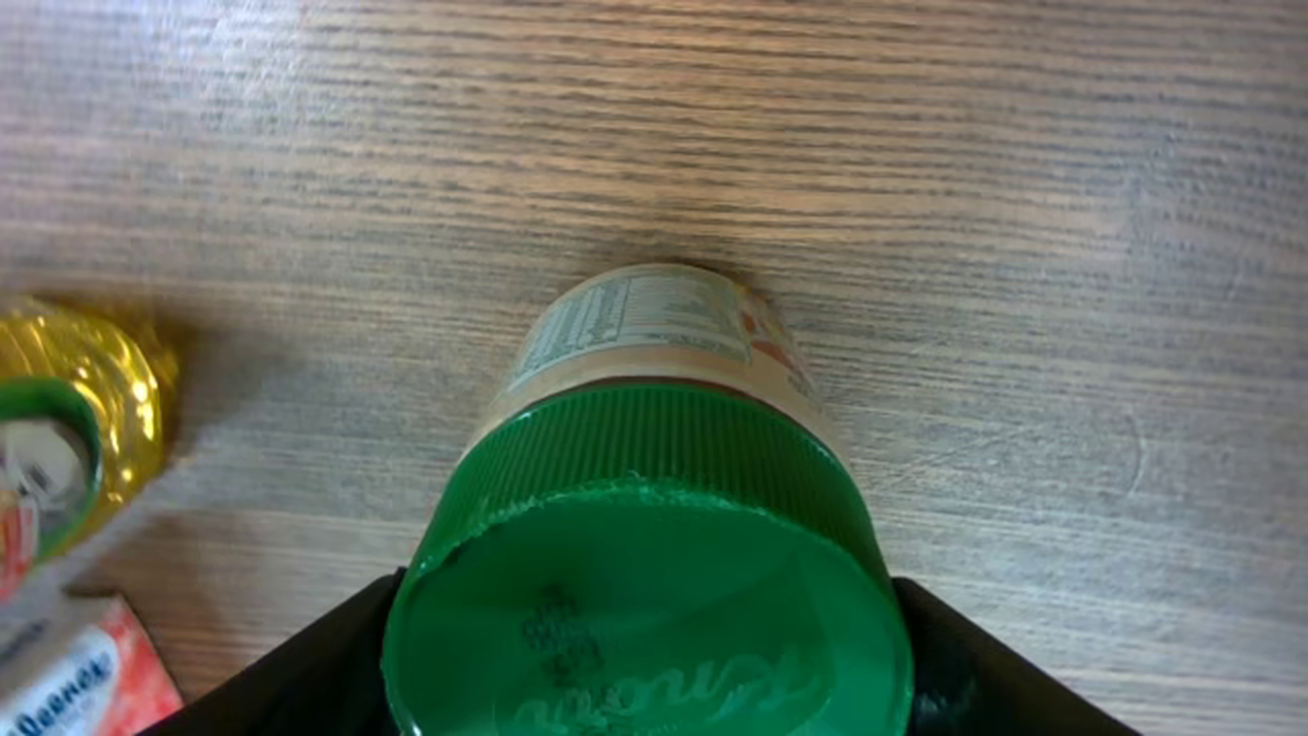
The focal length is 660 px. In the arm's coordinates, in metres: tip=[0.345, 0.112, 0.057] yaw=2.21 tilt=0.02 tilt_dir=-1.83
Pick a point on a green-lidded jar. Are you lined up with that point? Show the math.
Green-lidded jar: at (646, 595)
Where the gripper would land: (645, 610)
Error right in the picture ≈ 0.000 m
Error up in the picture ≈ 0.016 m
Picture right, in the arm's axes = (cos(yaw), sin(yaw)) = (cos(2.21), sin(2.21)) = (-0.597, 0.803)
Picture up, in the arm's axes = (-sin(yaw), cos(yaw)) = (-0.803, -0.597)
Move = error right × picture right + error up × picture up = 0.000 × (-0.597, 0.803) + 0.016 × (-0.803, -0.597) = (-0.013, -0.010) m
New position = tip + move = (0.345, 0.112) + (-0.013, -0.010) = (0.332, 0.102) m
Distance to move = √((-0.013)² + (-0.010)²) = 0.016 m
Lined up (within 0.02 m)? 0.016 < 0.02, so yes
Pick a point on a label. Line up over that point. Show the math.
Label: at (661, 319)
Where the gripper would land: (645, 610)
Error right in the picture ≈ 0.002 m
Error up in the picture ≈ 0.032 m
Picture right, in the arm's axes = (cos(yaw), sin(yaw)) = (cos(2.21), sin(2.21)) = (-0.597, 0.803)
Picture up, in the arm's axes = (-sin(yaw), cos(yaw)) = (-0.803, -0.597)
Move = error right × picture right + error up × picture up = 0.002 × (-0.597, 0.803) + 0.032 × (-0.803, -0.597) = (-0.027, -0.017) m
New position = tip + move = (0.345, 0.112) + (-0.027, -0.017) = (0.318, 0.095) m
Distance to move = √((-0.027)² + (-0.017)²) = 0.032 m
Lined up to begin with (within 0.02 m)? 0.032 ≥ 0.02, so no
